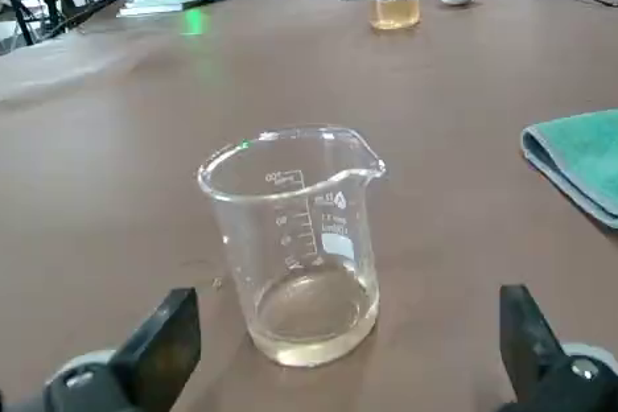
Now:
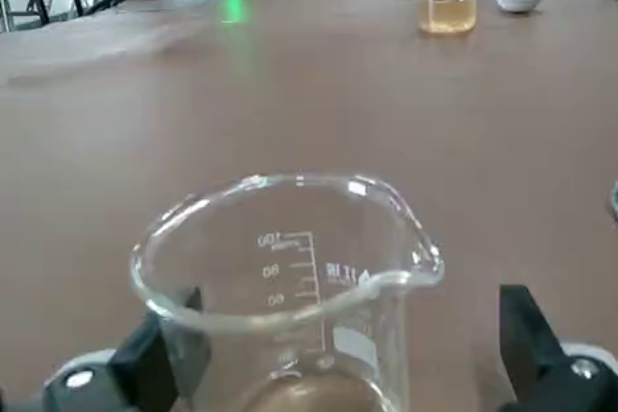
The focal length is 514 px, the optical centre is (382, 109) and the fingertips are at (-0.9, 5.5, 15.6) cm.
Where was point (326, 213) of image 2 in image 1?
[311, 156]
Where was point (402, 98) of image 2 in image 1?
[358, 87]
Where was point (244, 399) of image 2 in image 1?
[267, 287]
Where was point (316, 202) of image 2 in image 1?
[303, 149]
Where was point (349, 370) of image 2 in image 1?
[335, 264]
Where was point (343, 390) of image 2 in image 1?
[333, 276]
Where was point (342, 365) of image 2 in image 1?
[330, 261]
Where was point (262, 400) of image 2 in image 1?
[279, 287]
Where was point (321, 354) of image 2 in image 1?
[314, 257]
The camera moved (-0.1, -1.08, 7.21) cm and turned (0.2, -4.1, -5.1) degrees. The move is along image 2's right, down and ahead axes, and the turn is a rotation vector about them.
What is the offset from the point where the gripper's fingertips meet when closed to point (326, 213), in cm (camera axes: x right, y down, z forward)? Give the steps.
Same point in image 1: (311, 156)
Lens distortion: small
Corrected for the turn = (311, 156) rotated by (-0.2, 4.1, 5.1) degrees = (344, 153)
Parallax in y = 153 - 213 = -60 px
Pixels from centre = 153 - 109 = 44 px
Depth = (focal length · move down - pixels from centre · move ahead) / parallax = (514 · (-1.08) - 44 · 7.21) / (-60) = (-555.12 - 317.24) / (-60) = -872.36 / (-60) = 14.5 cm
Right of the camera = (x - centre x) · depth / focal length = (326 - 382) · 14.5 / 514 = -1.6 cm
Down from the camera = (y - centre y) · depth / focal length = (213 - 109) · 14.5 / 514 = 2.9 cm
Offset = (right, down, depth) - fingertips = (-1.6, 2.9, 14.5) - (-0.9, 5.5, 15.6) = (-0.7, -2.6, -1.1) cm
Would the fingertips close on that exact spot? no
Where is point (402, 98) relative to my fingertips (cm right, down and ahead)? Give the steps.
Same point in image 1: (358, 87)
Lens distortion: small
Corrected for the turn = (358, 87) rotated by (-0.2, 4.1, 5.1) degrees = (397, 88)
Parallax in y = 88 - 98 = -10 px
Pixels from centre = 88 - 109 = -21 px
Depth = (focal length · move down - pixels from centre · move ahead) / parallax = (514 · (-1.08) - (-21) · 7.21) / (-10) = (-555.12 - (-151.41)) / (-10) = -403.71 / (-10) = 40.4 cm
Right of the camera = (x - centre x) · depth / focal length = (402 - 382) · 40.4 / 514 = 1.6 cm
Down from the camera = (y - centre y) · depth / focal length = (98 - 109) · 40.4 / 514 = -0.9 cm
Offset = (right, down, depth) - fingertips = (1.6, -0.9, 40.4) - (-0.9, 5.5, 15.6) = (2.5, -6.4, 24.8) cm
Would the fingertips close on that exact spot? no
